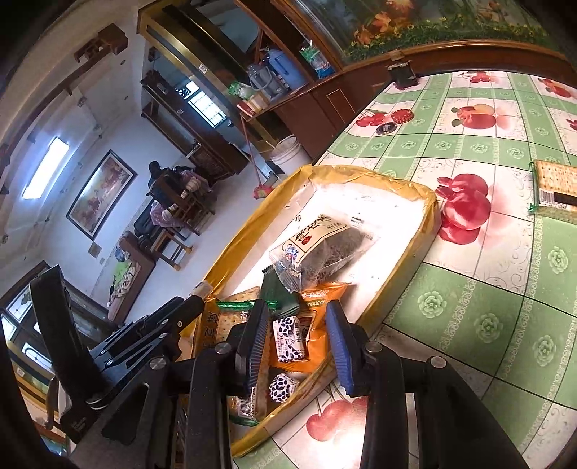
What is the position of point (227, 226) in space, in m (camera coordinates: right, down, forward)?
(-0.772, -0.261, 2.472)

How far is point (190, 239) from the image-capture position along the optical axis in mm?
3088

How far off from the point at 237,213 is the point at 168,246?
1.777 metres

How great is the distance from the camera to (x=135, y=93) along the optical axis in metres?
2.625

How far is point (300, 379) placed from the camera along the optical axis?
13.8 cm

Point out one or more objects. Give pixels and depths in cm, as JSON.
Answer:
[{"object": "yellow-rimmed tray", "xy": [427, 202], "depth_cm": 14.4}, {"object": "spotted candy", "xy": [289, 343], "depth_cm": 15.4}]

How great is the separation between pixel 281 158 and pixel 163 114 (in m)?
3.619

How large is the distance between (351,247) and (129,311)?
4947mm

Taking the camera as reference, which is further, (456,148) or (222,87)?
(222,87)

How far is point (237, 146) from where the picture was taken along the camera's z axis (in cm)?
360.5

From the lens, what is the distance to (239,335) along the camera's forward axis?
89mm

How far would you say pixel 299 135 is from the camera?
154.8 centimetres

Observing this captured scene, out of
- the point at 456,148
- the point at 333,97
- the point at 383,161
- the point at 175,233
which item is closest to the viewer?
the point at 456,148

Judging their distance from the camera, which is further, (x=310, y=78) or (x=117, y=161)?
(x=117, y=161)

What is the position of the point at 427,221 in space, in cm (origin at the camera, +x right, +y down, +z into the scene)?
(9.4, -1.9, 13.7)

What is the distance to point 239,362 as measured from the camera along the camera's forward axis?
7.3 cm

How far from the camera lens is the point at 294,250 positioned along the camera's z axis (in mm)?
194

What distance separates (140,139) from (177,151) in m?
0.996
